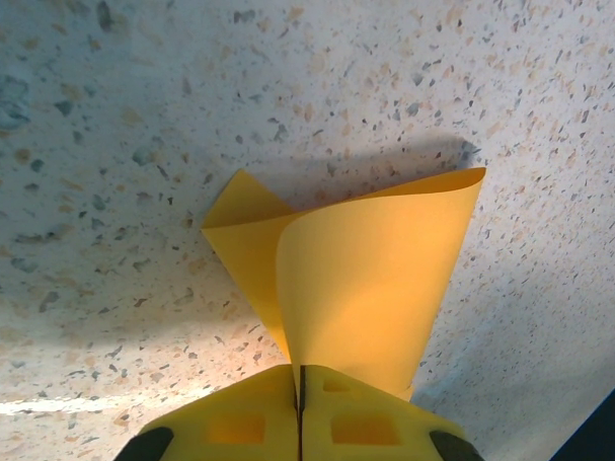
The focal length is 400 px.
**how to center the jaws on the sheet at x=366, y=282? left or right, up or down, how much
[mm]**
Correction is 19 mm right and 11 mm up.

**how far ahead along the gripper direction is the sheet at x=366, y=282
[mm]**
28 mm from the fingertips.

